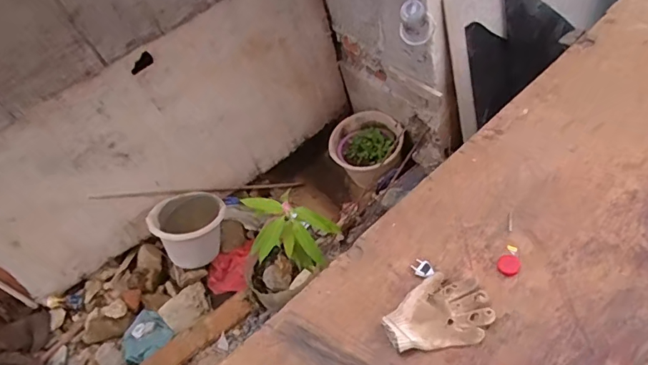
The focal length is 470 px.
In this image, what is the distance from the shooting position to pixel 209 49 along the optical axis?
1.46 meters

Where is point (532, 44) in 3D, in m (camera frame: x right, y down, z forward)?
(0.622, -0.413, 1.416)

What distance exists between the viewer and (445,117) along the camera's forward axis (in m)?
1.46

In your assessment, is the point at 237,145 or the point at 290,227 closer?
the point at 290,227

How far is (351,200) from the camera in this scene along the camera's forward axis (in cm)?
179.0

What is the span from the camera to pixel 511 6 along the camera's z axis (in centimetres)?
132.6

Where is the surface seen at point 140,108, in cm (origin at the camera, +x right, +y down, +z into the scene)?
(-56.6, -22.8, 146.4)

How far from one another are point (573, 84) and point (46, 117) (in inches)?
53.28

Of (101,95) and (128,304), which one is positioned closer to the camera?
(101,95)

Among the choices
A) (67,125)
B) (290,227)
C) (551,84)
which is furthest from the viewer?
(67,125)

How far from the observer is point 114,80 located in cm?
137.0

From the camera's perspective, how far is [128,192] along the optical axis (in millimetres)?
1614

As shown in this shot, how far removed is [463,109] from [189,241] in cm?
99.8

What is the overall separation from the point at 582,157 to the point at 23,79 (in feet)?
4.45

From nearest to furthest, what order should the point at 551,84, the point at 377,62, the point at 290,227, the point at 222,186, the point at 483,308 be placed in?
the point at 483,308 → the point at 551,84 → the point at 290,227 → the point at 377,62 → the point at 222,186

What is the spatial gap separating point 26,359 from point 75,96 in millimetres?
886

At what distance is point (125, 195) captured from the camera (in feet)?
5.30

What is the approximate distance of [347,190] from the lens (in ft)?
5.98

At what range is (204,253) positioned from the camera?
1660mm

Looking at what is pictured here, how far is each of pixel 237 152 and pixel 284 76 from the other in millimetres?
323

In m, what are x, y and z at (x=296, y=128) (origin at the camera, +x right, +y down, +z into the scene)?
(-0.103, -0.203, 1.783)

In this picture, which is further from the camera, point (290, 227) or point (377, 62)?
point (377, 62)

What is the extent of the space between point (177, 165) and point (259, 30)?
0.54 m
